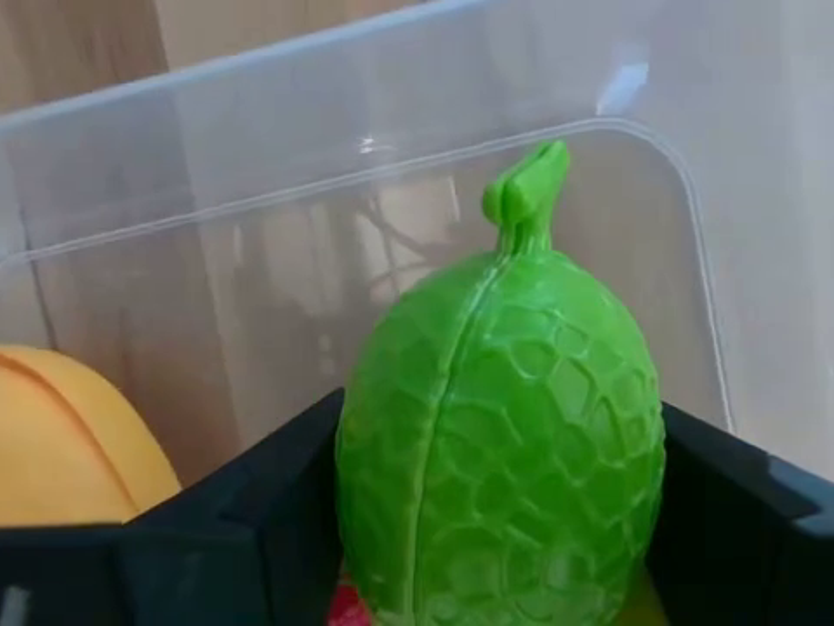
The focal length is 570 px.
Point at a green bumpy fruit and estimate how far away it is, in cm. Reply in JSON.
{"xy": [501, 461], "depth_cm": 6.7}
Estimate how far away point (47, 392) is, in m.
0.108
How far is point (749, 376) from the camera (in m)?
0.125
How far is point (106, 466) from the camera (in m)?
0.105
